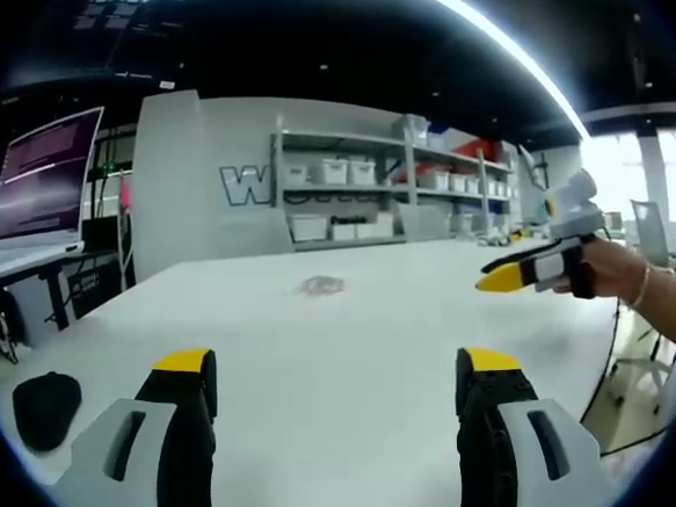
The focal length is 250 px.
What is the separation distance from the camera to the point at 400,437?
121 millimetres

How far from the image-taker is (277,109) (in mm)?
2651

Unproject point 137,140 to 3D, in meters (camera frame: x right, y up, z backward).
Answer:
(-2.284, 1.253, -1.864)

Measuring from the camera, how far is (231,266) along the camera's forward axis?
0.900 metres

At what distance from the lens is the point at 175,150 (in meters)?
2.139

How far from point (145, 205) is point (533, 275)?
3.001 metres

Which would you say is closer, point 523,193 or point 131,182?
point 131,182

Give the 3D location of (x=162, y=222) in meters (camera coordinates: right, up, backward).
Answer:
(-1.915, 0.325, -2.176)

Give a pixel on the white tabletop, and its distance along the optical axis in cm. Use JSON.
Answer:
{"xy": [342, 361], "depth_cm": 23.0}

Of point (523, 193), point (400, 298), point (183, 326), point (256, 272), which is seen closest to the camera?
point (183, 326)

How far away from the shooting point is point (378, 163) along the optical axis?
3.207m

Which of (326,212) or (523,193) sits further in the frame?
(523,193)

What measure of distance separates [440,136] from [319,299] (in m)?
3.446

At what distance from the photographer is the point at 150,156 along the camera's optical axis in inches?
78.16

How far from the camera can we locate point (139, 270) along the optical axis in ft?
6.730

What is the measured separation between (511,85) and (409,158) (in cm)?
204.8

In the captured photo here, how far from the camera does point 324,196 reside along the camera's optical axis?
2979mm

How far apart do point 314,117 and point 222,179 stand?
142.9cm

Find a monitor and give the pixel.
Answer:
(41,181)
